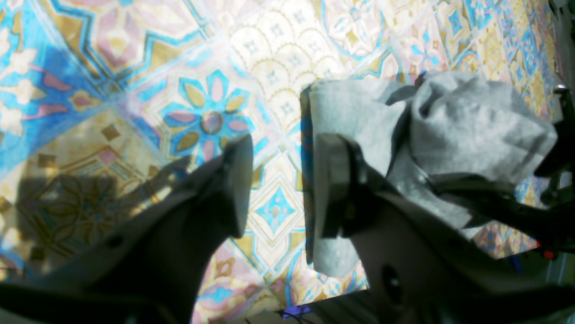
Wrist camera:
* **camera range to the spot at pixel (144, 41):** 0.16m
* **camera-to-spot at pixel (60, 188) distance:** 0.14m
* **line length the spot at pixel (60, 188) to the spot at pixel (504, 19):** 0.67m
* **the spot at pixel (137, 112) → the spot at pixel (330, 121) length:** 0.15m
